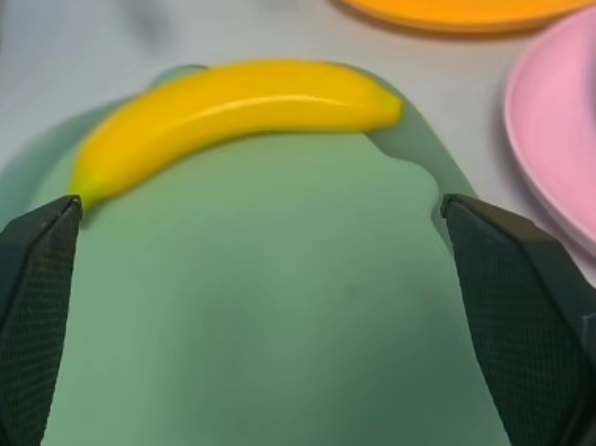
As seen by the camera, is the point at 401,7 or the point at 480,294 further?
the point at 401,7

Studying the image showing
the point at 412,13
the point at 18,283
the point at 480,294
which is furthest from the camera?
the point at 412,13

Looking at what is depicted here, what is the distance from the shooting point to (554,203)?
0.234 metres

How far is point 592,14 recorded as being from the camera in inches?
11.49

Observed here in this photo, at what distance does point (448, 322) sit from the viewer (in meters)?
0.230

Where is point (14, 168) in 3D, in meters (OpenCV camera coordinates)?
(-0.152, -0.029, 0.317)

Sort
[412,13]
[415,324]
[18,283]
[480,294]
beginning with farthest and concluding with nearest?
1. [412,13]
2. [415,324]
3. [480,294]
4. [18,283]

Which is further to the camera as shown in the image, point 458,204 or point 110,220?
point 110,220

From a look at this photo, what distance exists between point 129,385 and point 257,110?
0.133 meters

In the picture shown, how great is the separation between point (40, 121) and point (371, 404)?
247 millimetres

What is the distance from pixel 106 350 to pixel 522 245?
0.181 metres

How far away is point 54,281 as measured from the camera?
0.104 meters

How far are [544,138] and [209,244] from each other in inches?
5.67

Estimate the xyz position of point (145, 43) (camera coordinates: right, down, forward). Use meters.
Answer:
(-0.098, -0.116, 0.383)

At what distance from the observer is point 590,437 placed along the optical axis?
0.087 m

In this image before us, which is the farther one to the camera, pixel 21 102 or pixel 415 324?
pixel 21 102

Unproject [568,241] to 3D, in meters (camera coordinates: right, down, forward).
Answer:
(0.100, 0.006, 0.246)

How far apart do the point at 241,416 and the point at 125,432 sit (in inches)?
1.65

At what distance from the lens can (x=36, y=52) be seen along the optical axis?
1.286 feet

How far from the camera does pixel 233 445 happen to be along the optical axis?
20.9 cm

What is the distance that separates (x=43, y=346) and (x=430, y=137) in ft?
0.746

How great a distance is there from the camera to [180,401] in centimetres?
22.2

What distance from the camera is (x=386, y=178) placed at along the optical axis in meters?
0.280
